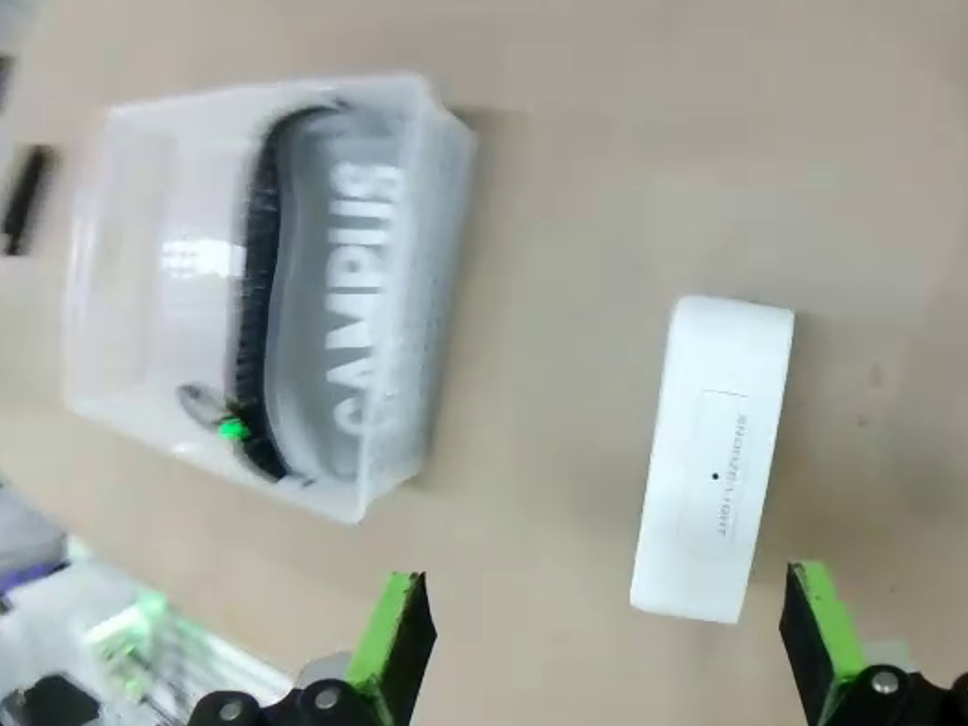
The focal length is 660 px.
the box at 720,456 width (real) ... 0.05 m
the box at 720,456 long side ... 0.13 m
